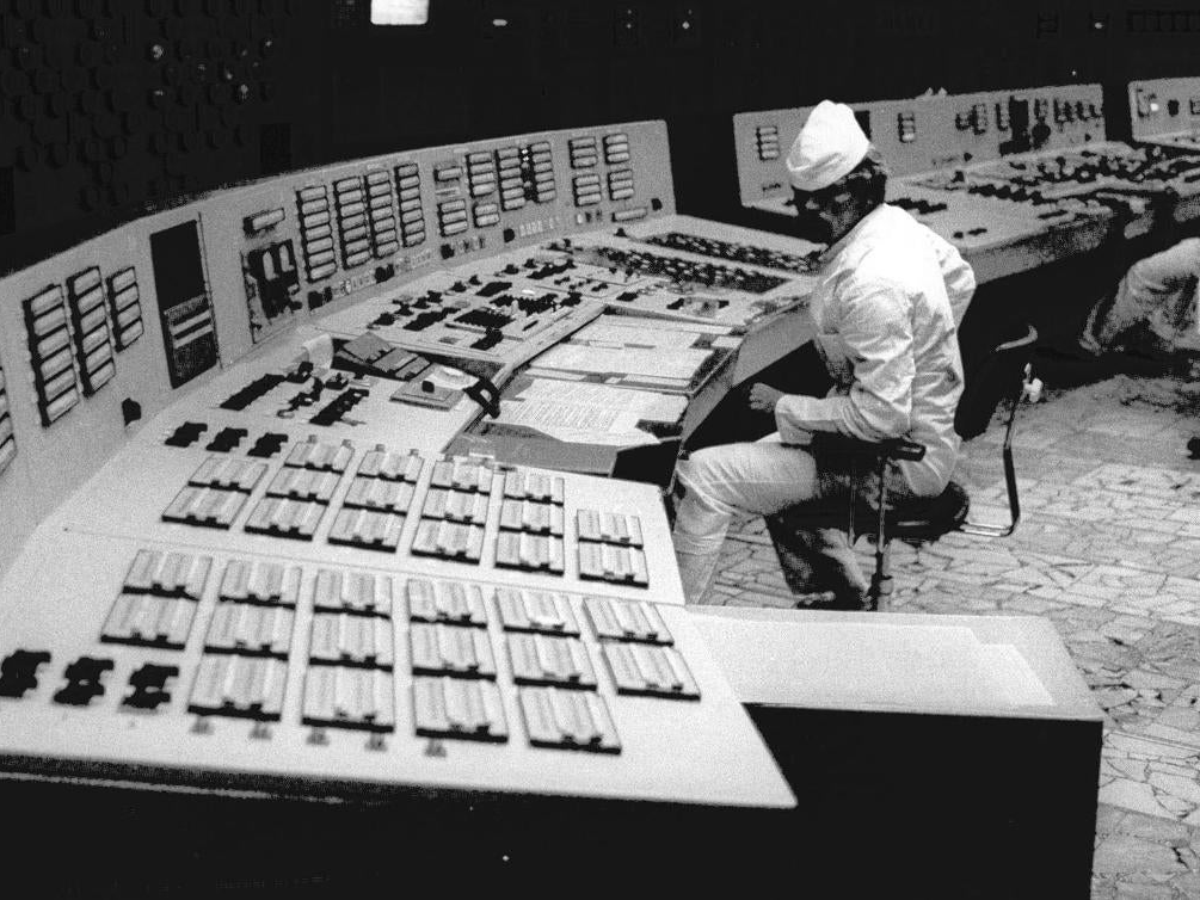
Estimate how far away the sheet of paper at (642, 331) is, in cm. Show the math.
Edge pixels: (573, 333), (714, 340)
Physical span ≈ 33.3 cm
Span in pixels = √((714 - 573)² + (340 - 333)²) = 141 px
Focal length ≈ 1360 px
Depth = focal length × physical span / span in pixels = 1360 × 33.3 / 141 = 321.2 cm
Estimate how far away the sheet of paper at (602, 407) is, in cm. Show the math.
Edge pixels: (501, 402), (676, 422)
Physical span ≈ 33.8 cm
Span in pixels = √((676 - 501)² + (422 - 402)²) = 176 px
Depth = focal length × physical span / span in pixels = 1360 × 33.8 / 176 = 261.2 cm
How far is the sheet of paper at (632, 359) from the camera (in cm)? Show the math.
Edge pixels: (537, 358), (701, 366)
Physical span ≈ 35.7 cm
Span in pixels = √((701 - 537)² + (366 - 358)²) = 164 px
Depth = focal length × physical span / span in pixels = 1360 × 35.7 / 164 = 296.0 cm
